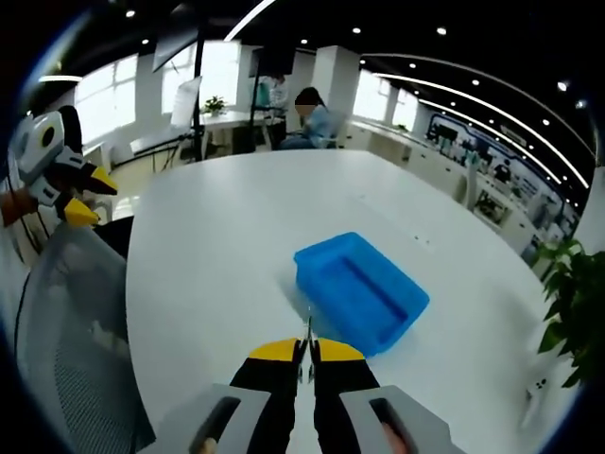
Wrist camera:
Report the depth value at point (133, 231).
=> roughly 322 mm
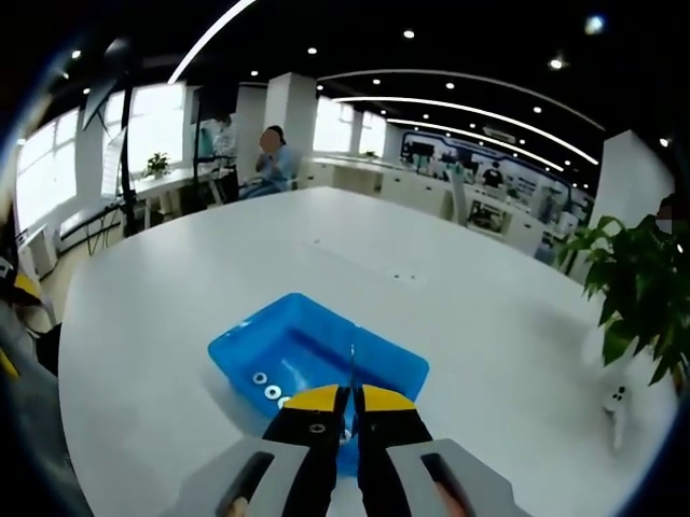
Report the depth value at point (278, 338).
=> roughly 245 mm
